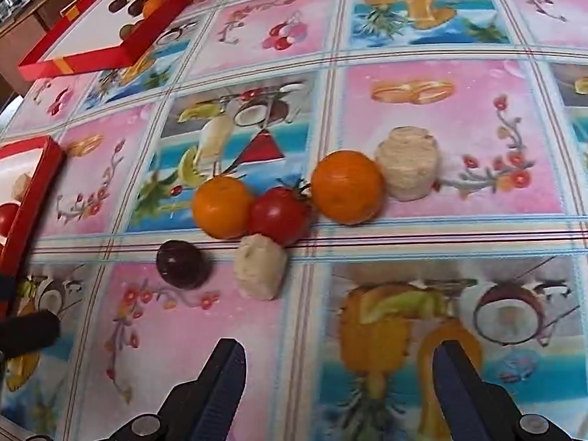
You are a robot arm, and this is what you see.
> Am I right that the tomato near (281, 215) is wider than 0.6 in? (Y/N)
Y.
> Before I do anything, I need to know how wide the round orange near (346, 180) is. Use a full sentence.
From the image, the width of the round orange near (346, 180) is estimated at 1.4 in.
